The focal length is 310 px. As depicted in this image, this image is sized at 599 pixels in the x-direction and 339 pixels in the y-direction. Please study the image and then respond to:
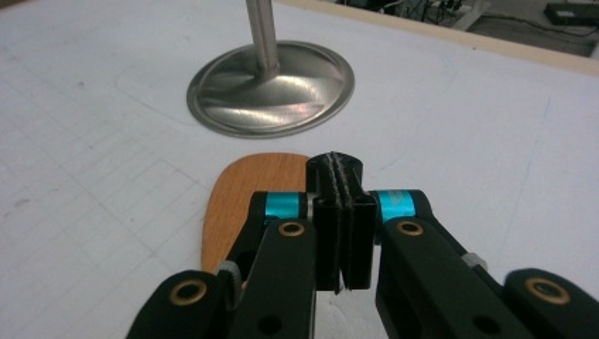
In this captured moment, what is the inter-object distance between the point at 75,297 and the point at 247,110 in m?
0.160

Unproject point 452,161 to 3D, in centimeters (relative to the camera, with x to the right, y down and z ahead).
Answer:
(10.0, -0.5, 20.0)

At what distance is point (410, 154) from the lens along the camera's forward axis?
0.207 m

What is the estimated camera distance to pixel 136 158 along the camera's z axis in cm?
22.3

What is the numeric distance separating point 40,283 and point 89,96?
0.183 metres

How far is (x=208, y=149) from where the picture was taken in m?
0.224

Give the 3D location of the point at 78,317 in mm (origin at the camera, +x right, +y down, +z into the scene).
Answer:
(-109, 73, 151)

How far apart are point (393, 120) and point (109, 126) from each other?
0.744 feet

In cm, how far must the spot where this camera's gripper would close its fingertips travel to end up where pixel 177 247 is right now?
10.5

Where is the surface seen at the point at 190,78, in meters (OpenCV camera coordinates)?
(-0.104, -0.086, 0.290)

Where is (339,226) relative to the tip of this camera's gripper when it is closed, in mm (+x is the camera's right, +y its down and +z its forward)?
(1, 7, -39)

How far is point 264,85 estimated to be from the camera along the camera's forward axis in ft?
0.855

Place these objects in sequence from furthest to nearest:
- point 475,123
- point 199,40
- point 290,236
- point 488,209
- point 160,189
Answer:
1. point 199,40
2. point 475,123
3. point 160,189
4. point 488,209
5. point 290,236

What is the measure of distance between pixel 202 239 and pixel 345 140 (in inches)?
4.59

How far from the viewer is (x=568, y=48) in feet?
4.664

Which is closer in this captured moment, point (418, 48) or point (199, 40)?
point (418, 48)

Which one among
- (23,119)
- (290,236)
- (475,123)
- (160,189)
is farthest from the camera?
(23,119)

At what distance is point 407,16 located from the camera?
1.494 meters

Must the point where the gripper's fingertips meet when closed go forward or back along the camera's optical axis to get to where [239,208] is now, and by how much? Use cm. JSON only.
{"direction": "forward", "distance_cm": 6.6}

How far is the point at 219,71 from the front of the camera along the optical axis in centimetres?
28.8

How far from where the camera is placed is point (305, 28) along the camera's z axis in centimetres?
34.2

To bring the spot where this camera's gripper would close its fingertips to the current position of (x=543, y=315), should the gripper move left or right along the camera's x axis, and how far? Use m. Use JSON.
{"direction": "right", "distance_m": 0.028}

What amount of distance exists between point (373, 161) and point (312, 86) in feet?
0.298

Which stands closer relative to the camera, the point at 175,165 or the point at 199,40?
the point at 175,165

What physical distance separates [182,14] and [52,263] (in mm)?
340

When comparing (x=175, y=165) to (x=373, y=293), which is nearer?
(x=373, y=293)

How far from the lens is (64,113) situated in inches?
10.52
